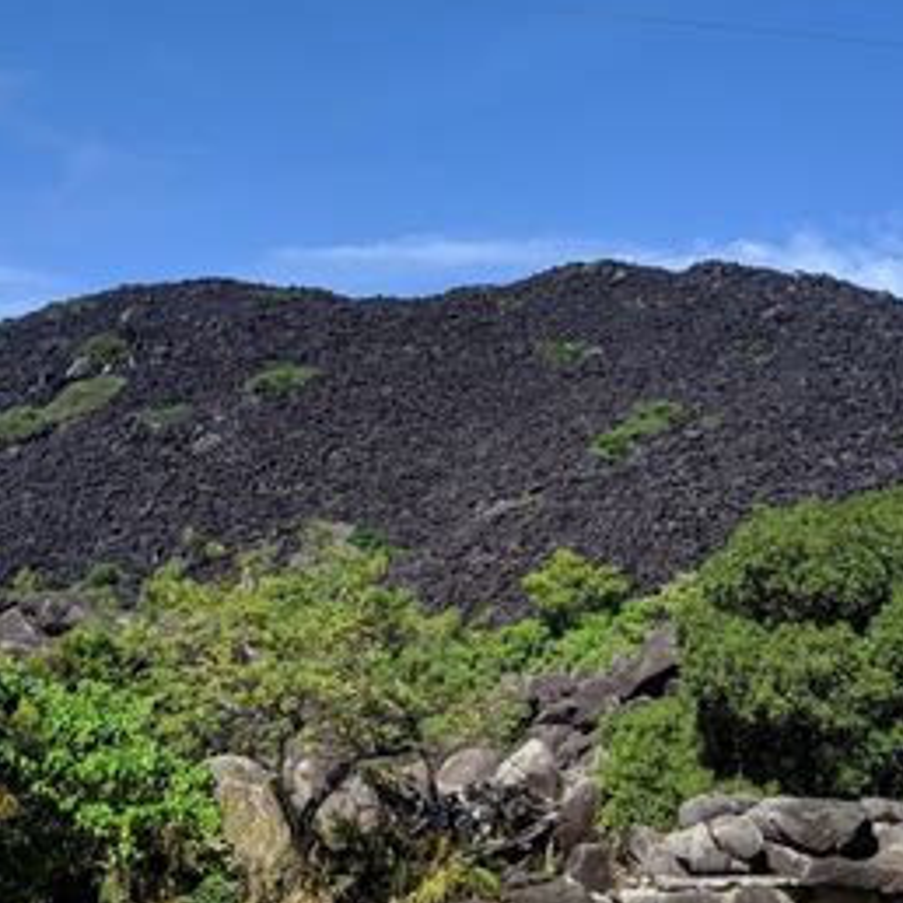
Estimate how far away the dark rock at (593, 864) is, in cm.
878.1
